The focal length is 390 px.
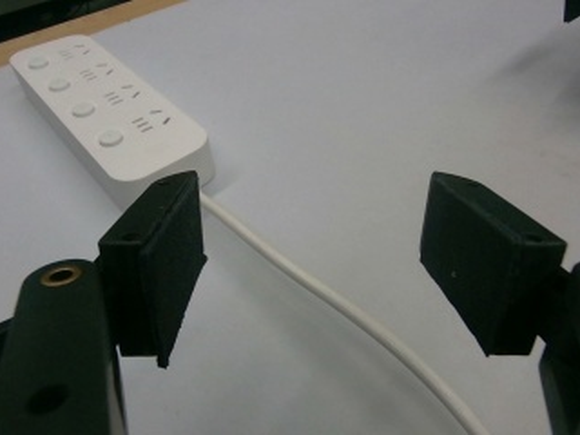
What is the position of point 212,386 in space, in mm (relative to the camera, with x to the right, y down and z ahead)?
(-36, 79, 183)

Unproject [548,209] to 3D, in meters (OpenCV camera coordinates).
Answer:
(0.169, -0.005, 0.258)

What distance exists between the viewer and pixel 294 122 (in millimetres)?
318

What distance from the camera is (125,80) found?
0.960 ft

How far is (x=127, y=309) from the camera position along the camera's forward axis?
0.08 m

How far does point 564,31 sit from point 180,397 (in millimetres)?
512

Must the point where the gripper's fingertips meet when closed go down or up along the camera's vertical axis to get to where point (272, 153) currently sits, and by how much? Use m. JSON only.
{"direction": "up", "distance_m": 0.050}

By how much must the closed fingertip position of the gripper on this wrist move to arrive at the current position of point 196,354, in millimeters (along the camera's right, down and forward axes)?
(-55, 66, 82)

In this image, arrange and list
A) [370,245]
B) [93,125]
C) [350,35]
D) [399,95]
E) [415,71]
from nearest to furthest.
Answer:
[370,245], [93,125], [399,95], [415,71], [350,35]

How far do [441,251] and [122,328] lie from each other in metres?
0.08

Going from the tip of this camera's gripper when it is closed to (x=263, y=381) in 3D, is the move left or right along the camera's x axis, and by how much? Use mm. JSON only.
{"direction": "left", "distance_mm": 21}

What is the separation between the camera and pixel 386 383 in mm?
184

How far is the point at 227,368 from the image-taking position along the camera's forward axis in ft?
0.62

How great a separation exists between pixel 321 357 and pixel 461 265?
11.6cm

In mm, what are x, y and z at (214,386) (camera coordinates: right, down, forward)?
(-35, 79, 183)

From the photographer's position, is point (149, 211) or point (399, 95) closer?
point (149, 211)

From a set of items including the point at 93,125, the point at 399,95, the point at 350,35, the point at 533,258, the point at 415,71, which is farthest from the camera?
the point at 350,35

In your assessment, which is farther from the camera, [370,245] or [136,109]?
[136,109]

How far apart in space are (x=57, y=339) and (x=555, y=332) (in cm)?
8.8

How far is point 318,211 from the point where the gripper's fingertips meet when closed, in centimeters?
14.4

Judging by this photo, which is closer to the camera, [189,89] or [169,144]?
[169,144]

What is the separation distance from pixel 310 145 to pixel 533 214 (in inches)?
6.22

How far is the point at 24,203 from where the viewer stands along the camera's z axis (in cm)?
25.6

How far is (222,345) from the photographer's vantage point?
196 millimetres

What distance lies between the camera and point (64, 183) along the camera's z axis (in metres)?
0.27

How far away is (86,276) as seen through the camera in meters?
0.07

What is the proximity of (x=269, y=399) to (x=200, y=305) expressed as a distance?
0.202 feet
